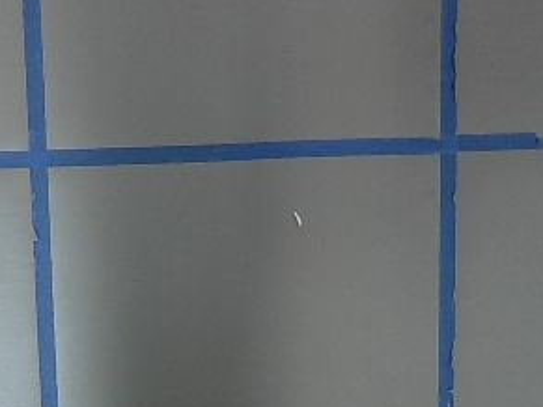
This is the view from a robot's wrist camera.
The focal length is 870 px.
Estimate depth: the spot at pixel [278, 10]. Answer in centimeters. Number only.
50.6
Estimate depth: the spot at pixel [206, 277]. Answer in centimeters. Number only.
50.4
Estimate depth: the spot at pixel [217, 206]. Answer in centimeters. Number only.
50.4
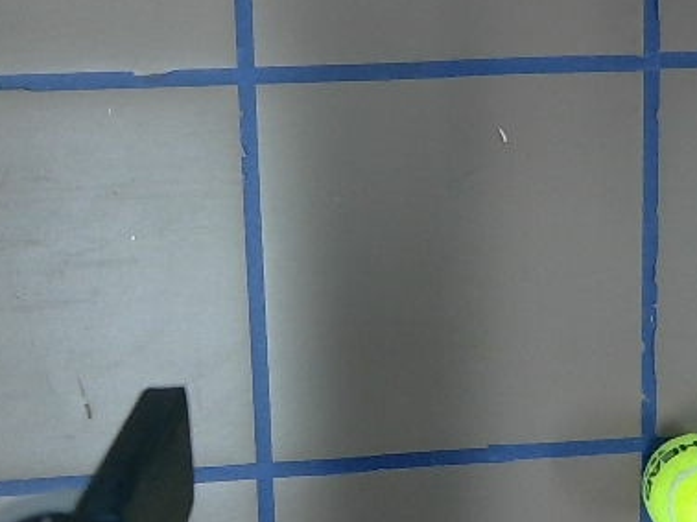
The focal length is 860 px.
Estimate depth: the spot at pixel [227, 292]. Answer in centimeters. Number only.
51.2
Estimate depth: the spot at pixel [511, 438]. Answer in centimeters. Number only.
53.8
Estimate depth: the spot at pixel [594, 6]. Answer in centimeters. Number only.
48.7
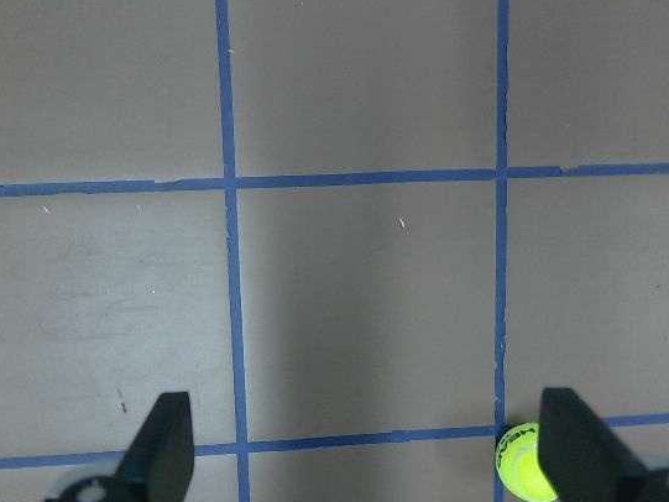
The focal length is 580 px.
Estimate depth: the spot at pixel [139, 334]. Answer in centimeters. Number only.
49.6
Estimate depth: the spot at pixel [109, 338]. Answer in centimeters. Number only.
49.4
Estimate depth: the spot at pixel [58, 339]. Answer in centimeters. Number only.
49.0
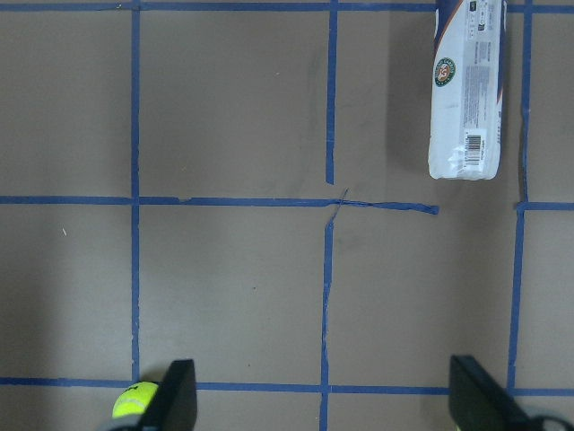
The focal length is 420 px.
Estimate depth: the spot at pixel [320, 344]. Answer in centimeters. Number only.
52.8
Estimate depth: the spot at pixel [5, 350]. Answer in centimeters. Number only.
53.6
Estimate depth: the spot at pixel [326, 363]. Answer in centimeters. Number only.
53.0
